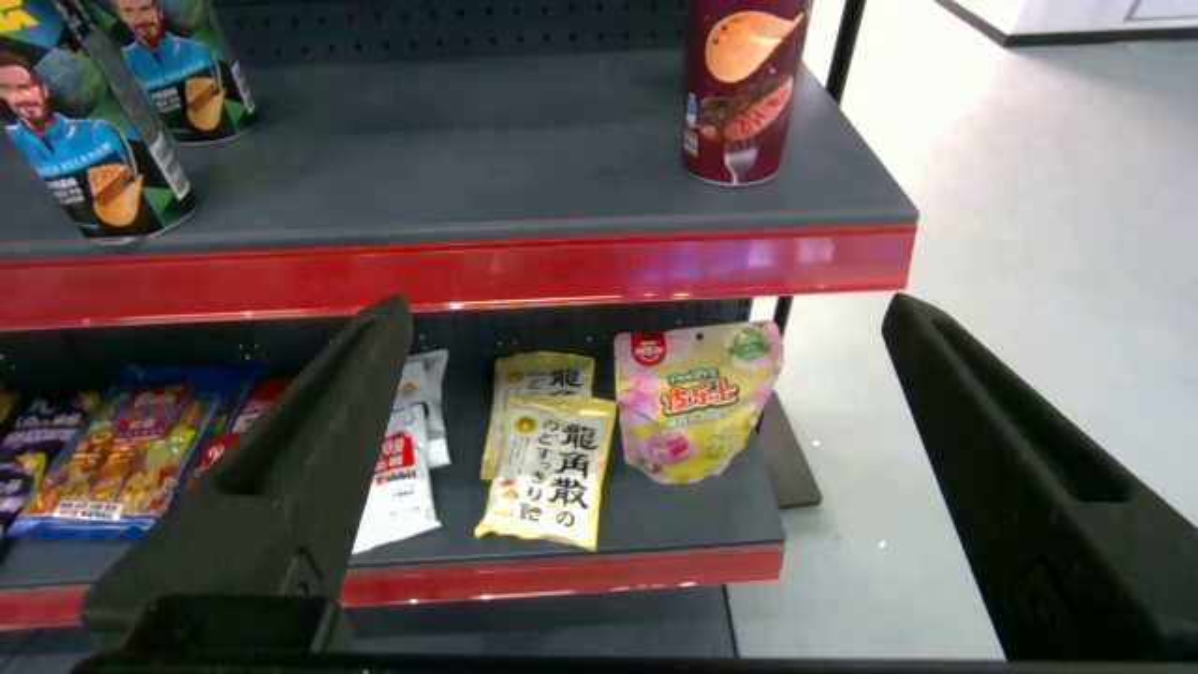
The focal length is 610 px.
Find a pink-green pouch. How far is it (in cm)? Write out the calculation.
Location: (702, 397)
Opposite edges: (616, 411), (771, 398)
Size in pixels = sqrt((771 - 616)^2 + (411 - 398)^2) = 156 px
True size ≈ 17.9 cm
Distance = focal length * true size / size in pixels = 610 * 17.9 / 156 = 70.0 cm
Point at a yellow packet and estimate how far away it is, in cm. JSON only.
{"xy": [547, 467], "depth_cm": 73.1}
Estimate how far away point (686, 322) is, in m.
0.806
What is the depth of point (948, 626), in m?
1.161
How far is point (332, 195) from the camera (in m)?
0.391
